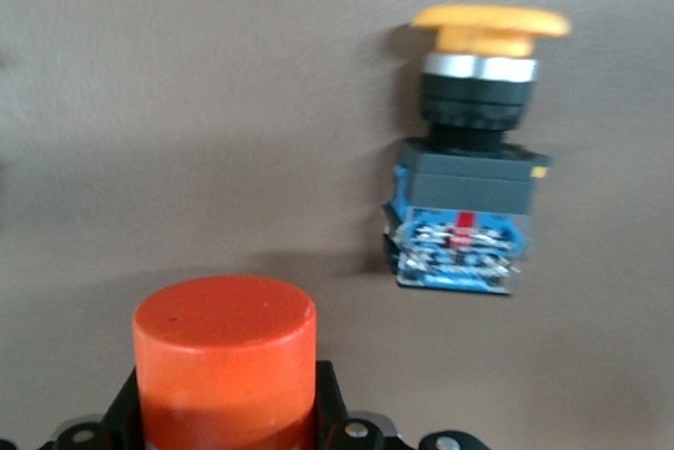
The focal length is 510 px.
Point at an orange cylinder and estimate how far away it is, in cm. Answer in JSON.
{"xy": [226, 345], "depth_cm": 11.6}
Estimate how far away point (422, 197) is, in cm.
13.9
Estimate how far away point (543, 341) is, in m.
0.17
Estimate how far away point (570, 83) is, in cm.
15.5
